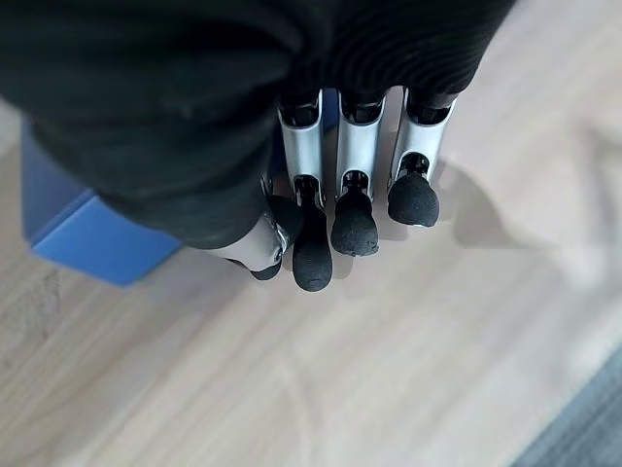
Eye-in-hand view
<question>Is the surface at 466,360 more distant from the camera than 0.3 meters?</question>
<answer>no</answer>
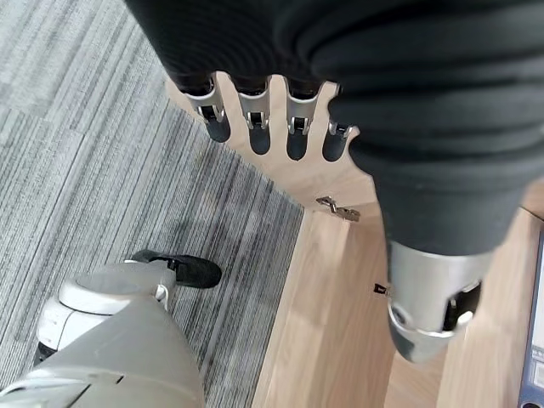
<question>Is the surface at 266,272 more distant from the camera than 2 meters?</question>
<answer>no</answer>
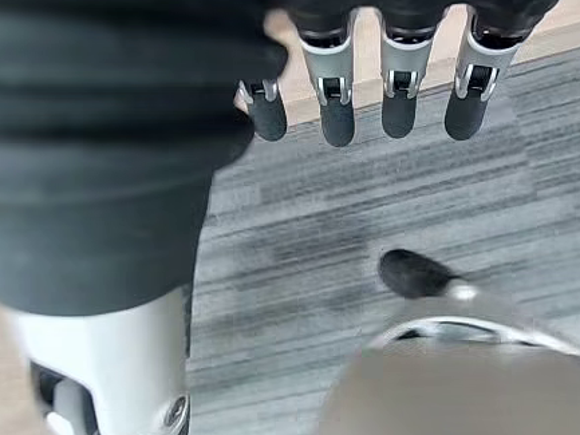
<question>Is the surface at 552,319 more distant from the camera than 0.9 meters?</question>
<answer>no</answer>
